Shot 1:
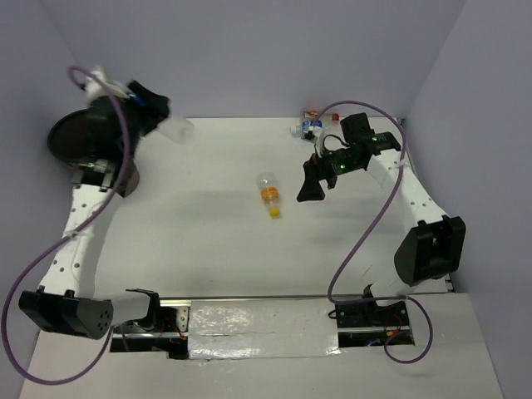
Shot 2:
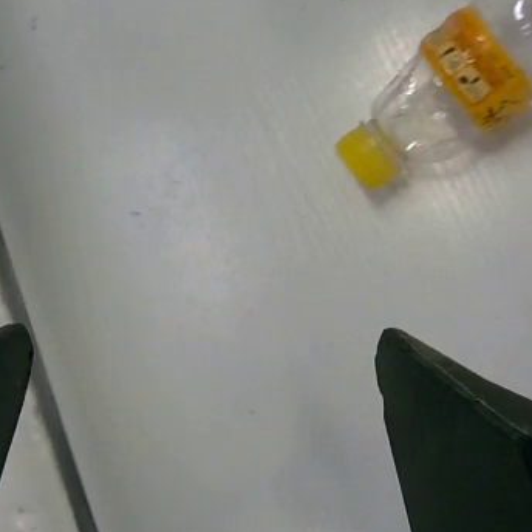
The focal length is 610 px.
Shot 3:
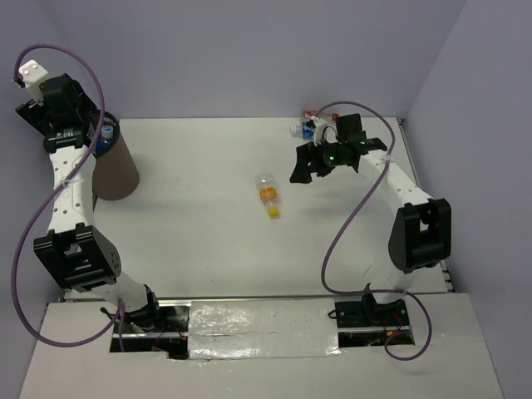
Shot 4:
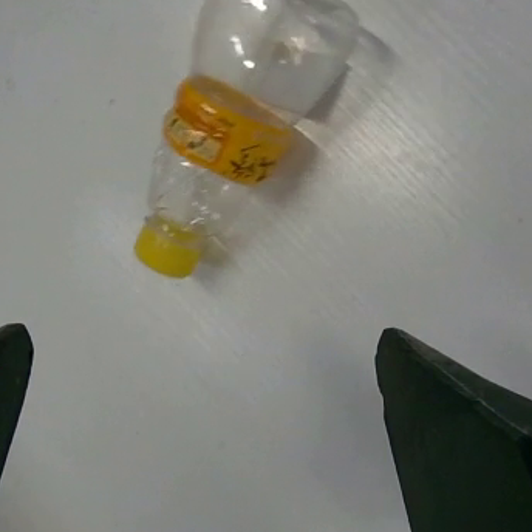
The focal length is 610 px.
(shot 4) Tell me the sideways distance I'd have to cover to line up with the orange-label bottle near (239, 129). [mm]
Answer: Maybe 11mm right.
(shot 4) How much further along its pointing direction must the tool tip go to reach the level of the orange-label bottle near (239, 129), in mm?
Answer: The orange-label bottle near (239, 129) is 128mm ahead.
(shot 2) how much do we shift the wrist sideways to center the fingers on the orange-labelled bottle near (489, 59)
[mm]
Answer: Something like 122mm right.
